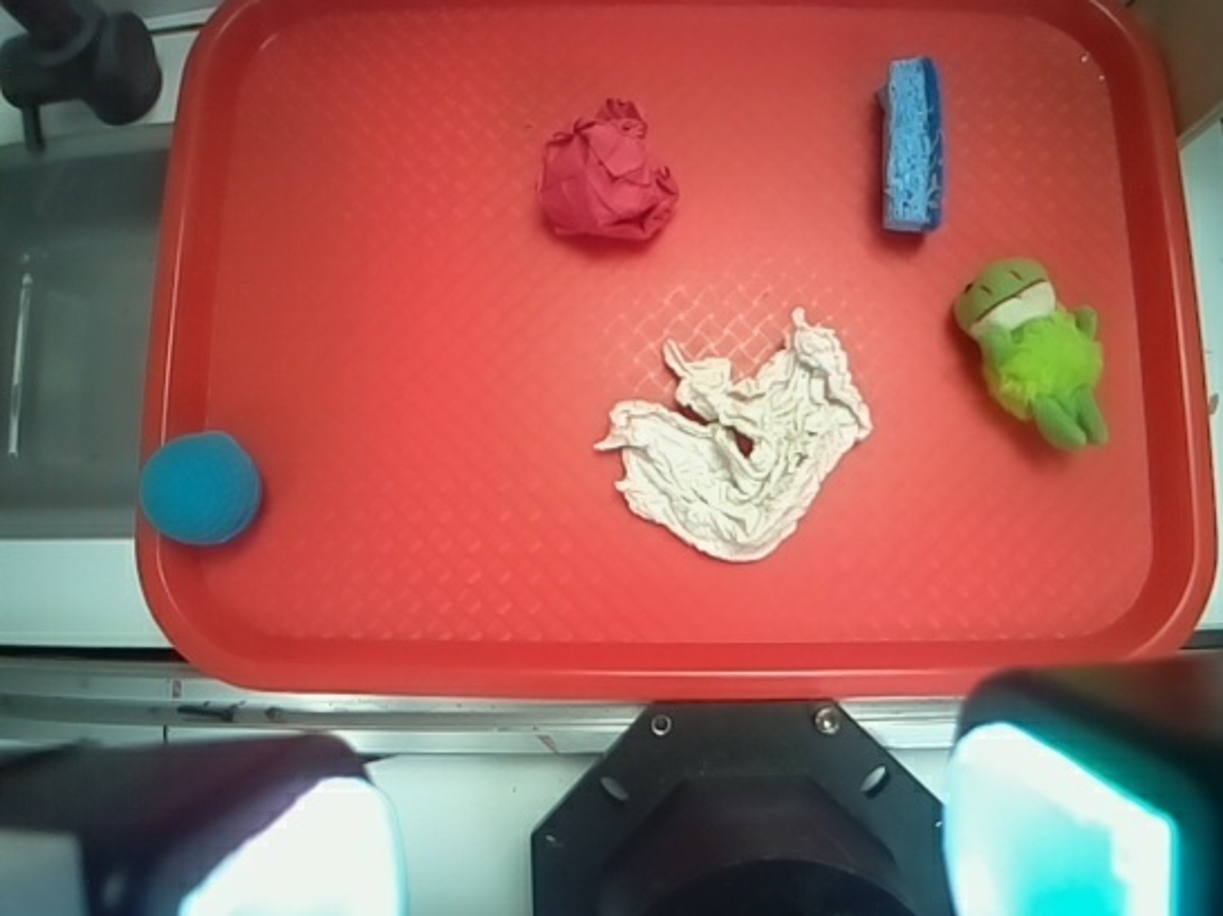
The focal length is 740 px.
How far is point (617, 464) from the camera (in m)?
0.276
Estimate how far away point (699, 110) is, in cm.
29.0
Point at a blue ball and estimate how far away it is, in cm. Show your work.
Pixel: (204, 491)
Opposite edges: (143, 496), (261, 483)
Apparent size = √((261 - 143)² + (496 - 483)²) = 119 px
Real size ≈ 3.9 cm
Distance from the camera = focal length × real size / apparent size = 740 × 3.9 / 119 = 24.3 cm
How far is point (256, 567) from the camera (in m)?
0.272
